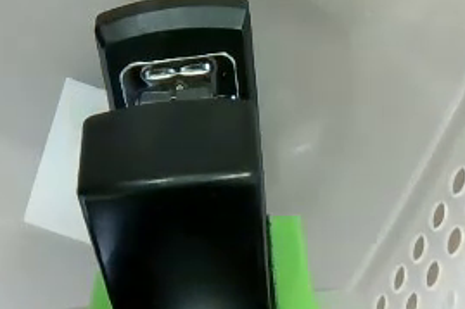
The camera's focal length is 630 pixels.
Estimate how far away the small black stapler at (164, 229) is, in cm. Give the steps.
Physical size ≈ 2.7 cm
Edge pixels: (90, 236), (266, 220)
Apparent size = sqrt((266 - 90)^2 + (236 - 220)^2) = 177 px
Depth = focal length * physical size / apparent size = 630 * 2.7 / 177 = 9.6 cm
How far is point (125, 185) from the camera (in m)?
0.090
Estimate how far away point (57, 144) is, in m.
0.174
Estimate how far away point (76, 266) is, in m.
0.191
